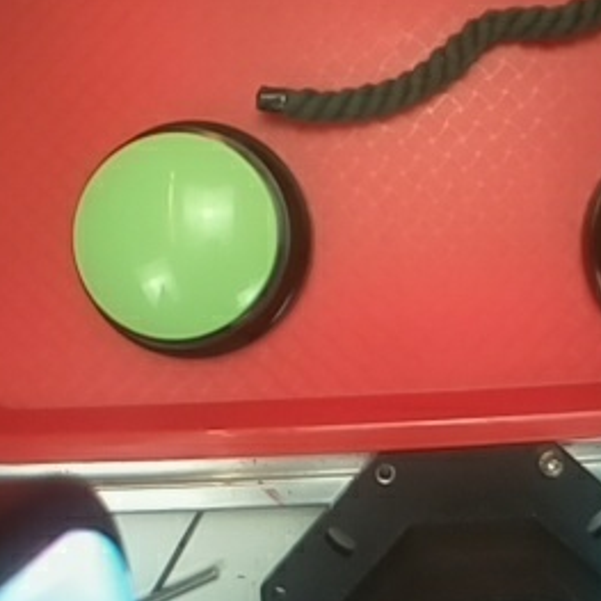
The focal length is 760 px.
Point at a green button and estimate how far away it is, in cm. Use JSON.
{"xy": [179, 243], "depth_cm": 24.9}
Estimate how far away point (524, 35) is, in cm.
28.9
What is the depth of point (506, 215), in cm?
28.8
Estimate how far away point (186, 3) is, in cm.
29.2
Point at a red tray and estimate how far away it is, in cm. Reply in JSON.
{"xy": [405, 389], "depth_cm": 28.4}
